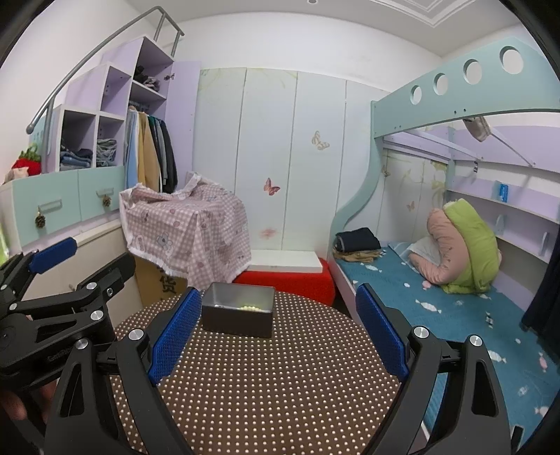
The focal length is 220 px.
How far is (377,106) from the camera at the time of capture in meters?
1.323

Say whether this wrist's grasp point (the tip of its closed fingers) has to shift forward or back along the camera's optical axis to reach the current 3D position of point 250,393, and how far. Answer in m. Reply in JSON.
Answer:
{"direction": "forward", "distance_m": 0.135}

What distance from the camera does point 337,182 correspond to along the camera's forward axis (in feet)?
5.312

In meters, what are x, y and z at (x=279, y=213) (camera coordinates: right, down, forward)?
(0.034, -0.150, 1.685)

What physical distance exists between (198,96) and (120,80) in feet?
2.278

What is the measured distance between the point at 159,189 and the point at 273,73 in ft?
4.002

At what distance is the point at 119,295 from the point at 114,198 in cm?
51.4

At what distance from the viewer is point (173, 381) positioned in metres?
0.261

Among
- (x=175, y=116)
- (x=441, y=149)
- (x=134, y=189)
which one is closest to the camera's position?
(x=134, y=189)

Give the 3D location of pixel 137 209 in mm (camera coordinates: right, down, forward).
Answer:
(-684, -117, 918)

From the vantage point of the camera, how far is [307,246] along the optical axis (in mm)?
1765

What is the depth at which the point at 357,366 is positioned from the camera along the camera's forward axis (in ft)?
1.033

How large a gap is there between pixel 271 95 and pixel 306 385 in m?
1.728

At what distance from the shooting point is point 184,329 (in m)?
0.093

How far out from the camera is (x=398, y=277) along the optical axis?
124.8 cm

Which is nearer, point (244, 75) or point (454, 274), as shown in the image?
point (454, 274)

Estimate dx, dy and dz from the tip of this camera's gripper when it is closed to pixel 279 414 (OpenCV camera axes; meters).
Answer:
(0.005, 0.225, 0.099)

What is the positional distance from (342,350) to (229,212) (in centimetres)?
109.5

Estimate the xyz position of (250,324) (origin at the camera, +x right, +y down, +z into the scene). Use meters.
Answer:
(-0.046, 0.175, 0.385)

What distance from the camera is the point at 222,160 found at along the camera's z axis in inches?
61.16

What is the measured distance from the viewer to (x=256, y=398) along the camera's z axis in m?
0.255

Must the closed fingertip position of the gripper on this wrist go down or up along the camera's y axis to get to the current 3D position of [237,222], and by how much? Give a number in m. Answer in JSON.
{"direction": "up", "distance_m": 0.103}

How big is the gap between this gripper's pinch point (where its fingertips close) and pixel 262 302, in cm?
36.8

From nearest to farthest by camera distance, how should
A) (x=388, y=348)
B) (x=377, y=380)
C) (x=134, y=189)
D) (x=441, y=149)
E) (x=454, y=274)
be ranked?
(x=388, y=348), (x=377, y=380), (x=134, y=189), (x=454, y=274), (x=441, y=149)

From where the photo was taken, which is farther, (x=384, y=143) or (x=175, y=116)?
(x=384, y=143)

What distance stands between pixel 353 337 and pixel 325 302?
3.825 ft

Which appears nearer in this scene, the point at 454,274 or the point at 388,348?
the point at 388,348
